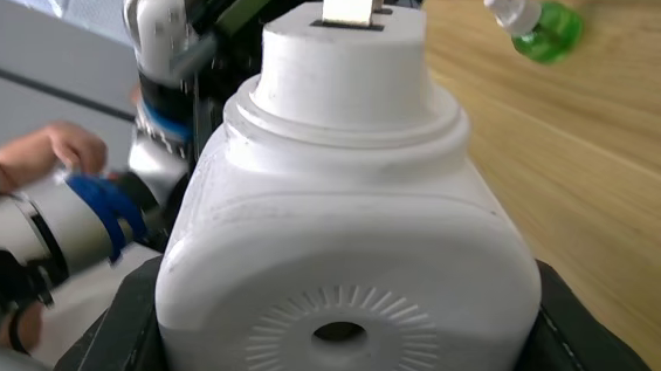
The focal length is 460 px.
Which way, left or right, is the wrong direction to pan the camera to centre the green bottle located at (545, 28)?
left
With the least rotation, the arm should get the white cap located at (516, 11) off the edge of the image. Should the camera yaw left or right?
left
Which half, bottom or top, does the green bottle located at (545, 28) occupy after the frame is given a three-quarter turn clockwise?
top
